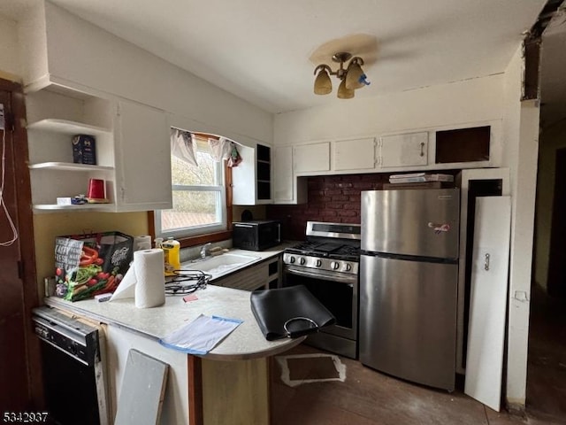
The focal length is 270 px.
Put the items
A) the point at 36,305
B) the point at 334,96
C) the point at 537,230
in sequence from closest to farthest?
1. the point at 36,305
2. the point at 334,96
3. the point at 537,230

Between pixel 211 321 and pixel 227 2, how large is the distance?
156cm

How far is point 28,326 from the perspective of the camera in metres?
1.52

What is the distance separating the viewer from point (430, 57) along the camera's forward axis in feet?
6.27

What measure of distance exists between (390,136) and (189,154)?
6.09 feet

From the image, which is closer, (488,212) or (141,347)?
(141,347)

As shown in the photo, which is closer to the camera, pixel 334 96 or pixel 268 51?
pixel 268 51

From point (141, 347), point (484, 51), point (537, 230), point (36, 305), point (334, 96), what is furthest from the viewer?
point (537, 230)

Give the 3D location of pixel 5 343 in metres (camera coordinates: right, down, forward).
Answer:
(-1.49, 0.70, 1.45)

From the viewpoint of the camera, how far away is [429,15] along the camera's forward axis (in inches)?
57.4

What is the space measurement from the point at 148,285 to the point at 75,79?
1.17 meters

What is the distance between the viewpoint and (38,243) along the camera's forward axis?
60.9 inches

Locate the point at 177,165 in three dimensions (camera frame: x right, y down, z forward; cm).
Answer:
(-95, -43, 242)

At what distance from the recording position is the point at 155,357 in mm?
1175

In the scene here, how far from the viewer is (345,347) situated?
2.45 m

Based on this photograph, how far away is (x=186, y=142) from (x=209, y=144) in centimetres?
33

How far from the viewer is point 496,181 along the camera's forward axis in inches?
82.7

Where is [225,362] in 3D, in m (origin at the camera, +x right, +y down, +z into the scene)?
(-0.26, 0.68, 1.23)

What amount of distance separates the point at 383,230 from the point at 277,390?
1471mm

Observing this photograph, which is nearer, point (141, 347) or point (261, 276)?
point (141, 347)

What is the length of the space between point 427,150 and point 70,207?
267 cm

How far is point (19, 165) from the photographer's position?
1467 mm

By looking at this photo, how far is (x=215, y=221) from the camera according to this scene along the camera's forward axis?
9.50ft
